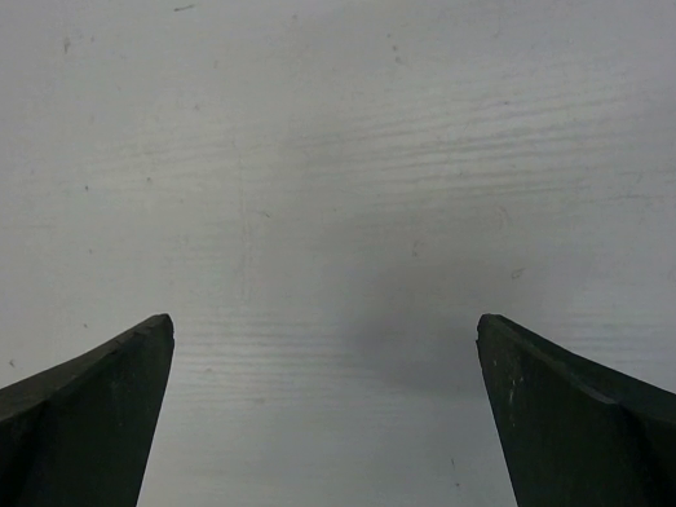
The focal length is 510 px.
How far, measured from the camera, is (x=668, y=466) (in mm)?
67

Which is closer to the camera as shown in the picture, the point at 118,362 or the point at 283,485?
the point at 118,362

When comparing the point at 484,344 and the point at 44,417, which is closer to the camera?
the point at 44,417

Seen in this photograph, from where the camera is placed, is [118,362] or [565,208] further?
[565,208]

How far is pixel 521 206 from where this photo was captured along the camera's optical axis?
0.627 ft

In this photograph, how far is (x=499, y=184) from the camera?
192 millimetres

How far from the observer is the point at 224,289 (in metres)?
0.221

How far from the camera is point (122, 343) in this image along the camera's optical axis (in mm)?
118

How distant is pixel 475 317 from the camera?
0.647ft

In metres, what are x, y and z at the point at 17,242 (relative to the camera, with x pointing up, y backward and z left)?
(0.005, -0.245, 0.158)

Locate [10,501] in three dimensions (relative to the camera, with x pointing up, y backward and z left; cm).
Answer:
(-3.6, -7.3, 4.8)

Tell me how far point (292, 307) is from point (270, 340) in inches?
0.71

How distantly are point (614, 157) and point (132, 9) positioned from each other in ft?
0.688

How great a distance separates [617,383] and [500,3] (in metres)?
0.152

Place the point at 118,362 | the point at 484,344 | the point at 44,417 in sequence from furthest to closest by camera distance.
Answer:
the point at 484,344
the point at 118,362
the point at 44,417

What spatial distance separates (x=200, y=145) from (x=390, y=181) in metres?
0.085

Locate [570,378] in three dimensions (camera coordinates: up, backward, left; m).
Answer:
(-0.023, -0.095, -0.043)

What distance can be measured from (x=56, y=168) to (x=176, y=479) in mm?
156

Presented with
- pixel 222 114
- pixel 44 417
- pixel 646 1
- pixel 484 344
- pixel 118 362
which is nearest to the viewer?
pixel 44 417

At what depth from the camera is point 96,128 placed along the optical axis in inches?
9.10

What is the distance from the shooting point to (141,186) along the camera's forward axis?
228 mm

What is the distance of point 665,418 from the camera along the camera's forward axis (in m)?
0.073

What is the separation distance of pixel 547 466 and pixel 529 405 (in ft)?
0.043
